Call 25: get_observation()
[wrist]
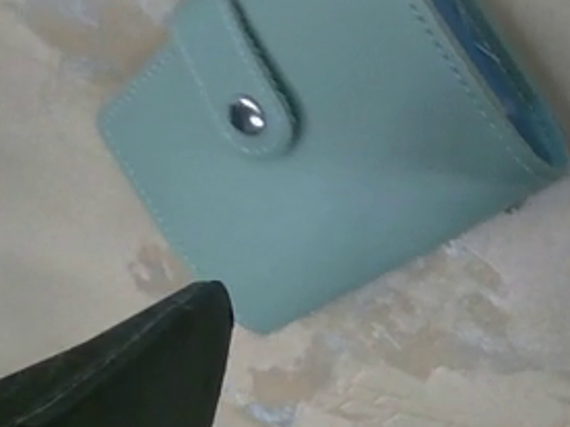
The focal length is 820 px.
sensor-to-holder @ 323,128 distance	0.182 m
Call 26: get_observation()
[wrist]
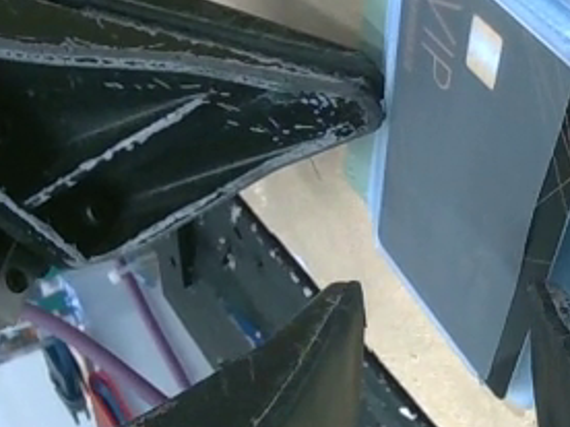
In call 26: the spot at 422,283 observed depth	0.184 m
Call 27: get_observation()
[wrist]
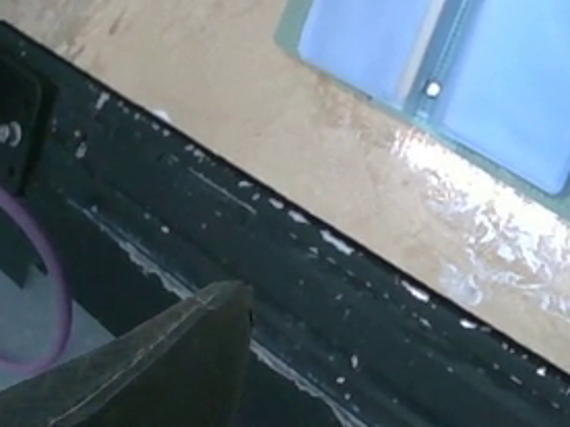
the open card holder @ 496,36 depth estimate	0.269 m
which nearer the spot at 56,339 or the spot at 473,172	the spot at 473,172
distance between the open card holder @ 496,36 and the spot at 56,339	0.303 m
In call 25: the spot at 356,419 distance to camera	0.244 m
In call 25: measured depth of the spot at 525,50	0.167 m
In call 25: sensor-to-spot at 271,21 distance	0.178 m
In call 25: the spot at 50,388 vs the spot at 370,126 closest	the spot at 50,388
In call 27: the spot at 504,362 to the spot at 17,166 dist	0.304 m
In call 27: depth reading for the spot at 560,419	0.269 m
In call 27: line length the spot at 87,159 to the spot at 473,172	0.230 m
